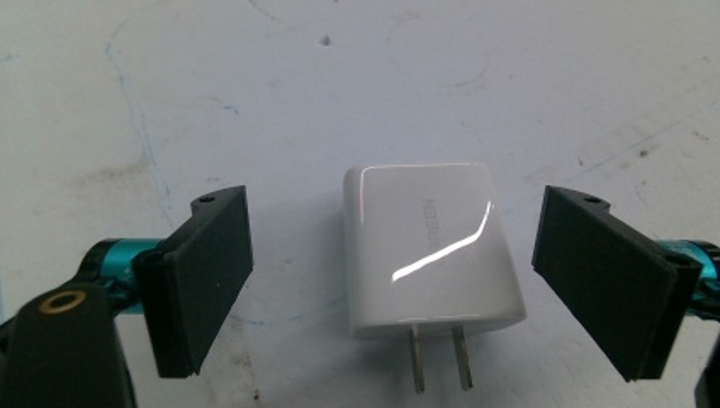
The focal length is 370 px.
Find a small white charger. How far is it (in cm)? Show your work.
Location: (432, 247)
Edges: (346, 282), (514, 273)
Size in pixels = √((514 − 346)² + (282 − 273)²) = 168 px
Real size ≈ 4.5 cm
Distance = focal length × real size / size in pixels = 370 × 4.5 / 168 = 9.9 cm
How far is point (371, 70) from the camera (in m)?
0.170
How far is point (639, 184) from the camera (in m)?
0.148
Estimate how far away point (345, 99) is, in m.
0.161
